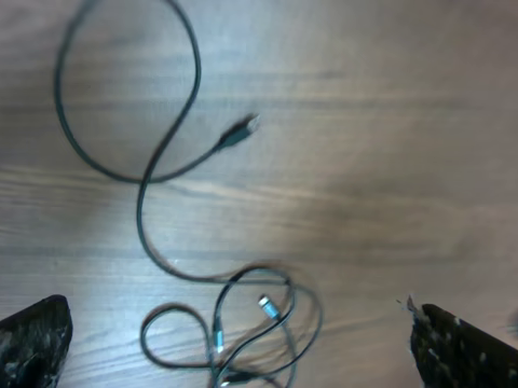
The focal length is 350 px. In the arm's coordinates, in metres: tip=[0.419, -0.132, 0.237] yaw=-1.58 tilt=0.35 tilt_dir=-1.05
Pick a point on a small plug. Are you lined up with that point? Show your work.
Small plug: pixel (242, 129)
Spot straight below the gripper: (166, 159)
Offset right in the image ≈ 0.071 m
Offset up in the image ≈ 0.025 m
Image right, in the arm's axes = (cos(yaw), sin(yaw)) = (cos(-1.58), sin(-1.58)) = (-0.009, -1.000)
Image up, in the arm's axes = (-sin(yaw), cos(yaw)) = (1.000, -0.009)
Move = offset right × image right + offset up × image up = 0.071 × (-0.009, -1.000) + 0.025 × (1.000, -0.009) = (0.024, -0.071) m
Target = tip + move = (0.419, -0.132) + (0.024, -0.071) = (0.443, -0.203) m
Distance to move = √(0.024² + (-0.071)²) = 0.075 m
Lined up (within 0.02 m)? 0.075 ≥ 0.02, so no
